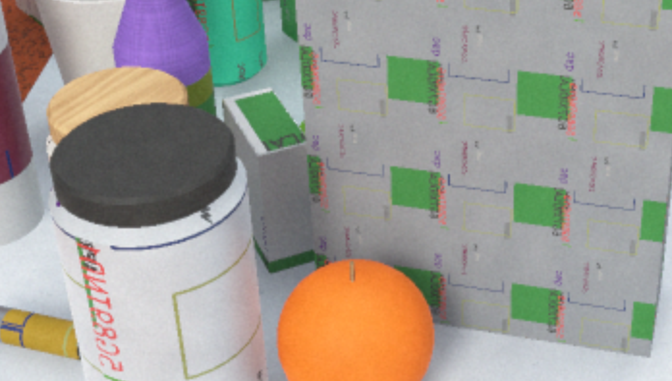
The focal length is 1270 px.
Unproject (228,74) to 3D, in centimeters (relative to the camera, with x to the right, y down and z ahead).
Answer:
(-7.3, -7.9, 87.1)

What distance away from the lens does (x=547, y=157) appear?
587 millimetres

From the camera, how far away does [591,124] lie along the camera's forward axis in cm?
57.0

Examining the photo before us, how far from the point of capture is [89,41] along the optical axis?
761mm

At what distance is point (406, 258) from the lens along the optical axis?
64.8 cm

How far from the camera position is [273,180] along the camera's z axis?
677mm

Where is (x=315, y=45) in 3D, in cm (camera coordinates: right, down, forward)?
(-0.9, -6.8, 59.2)

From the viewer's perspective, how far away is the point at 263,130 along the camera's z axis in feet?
2.244

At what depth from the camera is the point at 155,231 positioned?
0.520 metres

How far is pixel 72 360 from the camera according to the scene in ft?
2.177
